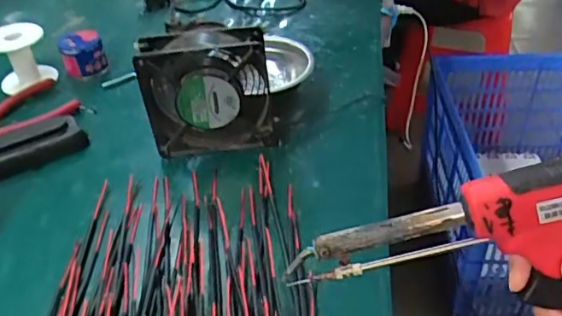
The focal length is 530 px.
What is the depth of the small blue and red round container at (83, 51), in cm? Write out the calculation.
Opposite edges: (75, 31), (91, 77)
Physical size ≈ 6.1 cm
Size in the image = √((91 - 75)² + (77 - 31)²) = 49 px
Distance = focal length · physical size / size in the image = 530 · 6.1 / 49 = 66.0 cm
